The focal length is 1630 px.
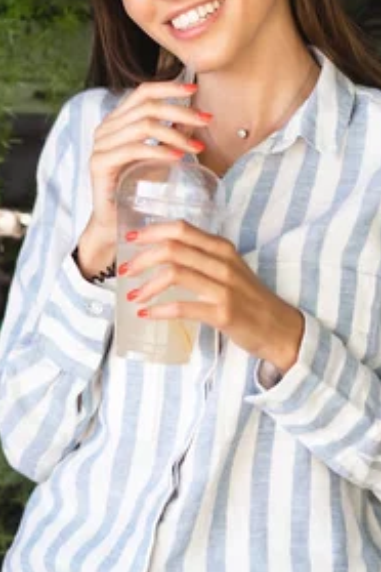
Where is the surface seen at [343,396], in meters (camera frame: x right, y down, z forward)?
(0.14, 0.10, 1.51)

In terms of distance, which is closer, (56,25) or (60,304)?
(60,304)

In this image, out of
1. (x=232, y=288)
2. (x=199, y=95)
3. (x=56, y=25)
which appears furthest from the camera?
(x=56, y=25)

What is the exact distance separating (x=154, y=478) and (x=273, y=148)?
352mm

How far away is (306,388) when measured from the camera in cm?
149

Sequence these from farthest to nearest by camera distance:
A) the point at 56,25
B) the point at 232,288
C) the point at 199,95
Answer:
the point at 56,25, the point at 199,95, the point at 232,288

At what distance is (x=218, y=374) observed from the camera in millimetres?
1596

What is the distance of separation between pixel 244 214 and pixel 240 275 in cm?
24

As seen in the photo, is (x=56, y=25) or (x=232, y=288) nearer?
(x=232, y=288)

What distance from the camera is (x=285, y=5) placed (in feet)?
5.57

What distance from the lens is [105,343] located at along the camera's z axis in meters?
1.62

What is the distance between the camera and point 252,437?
161 cm

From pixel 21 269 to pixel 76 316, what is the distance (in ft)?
0.54

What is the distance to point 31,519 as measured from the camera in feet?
5.69

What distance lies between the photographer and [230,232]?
165 centimetres

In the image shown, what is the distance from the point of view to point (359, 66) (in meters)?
1.75

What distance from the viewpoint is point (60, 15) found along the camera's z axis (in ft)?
7.29

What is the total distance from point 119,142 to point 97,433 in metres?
0.37

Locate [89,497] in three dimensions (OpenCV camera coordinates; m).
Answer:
(-0.10, 0.22, 1.67)

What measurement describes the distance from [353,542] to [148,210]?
0.40 m

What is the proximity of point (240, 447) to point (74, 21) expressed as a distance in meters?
0.82

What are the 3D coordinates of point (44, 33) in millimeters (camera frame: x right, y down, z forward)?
(-200, -345, 2215)

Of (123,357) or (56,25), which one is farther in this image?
(56,25)
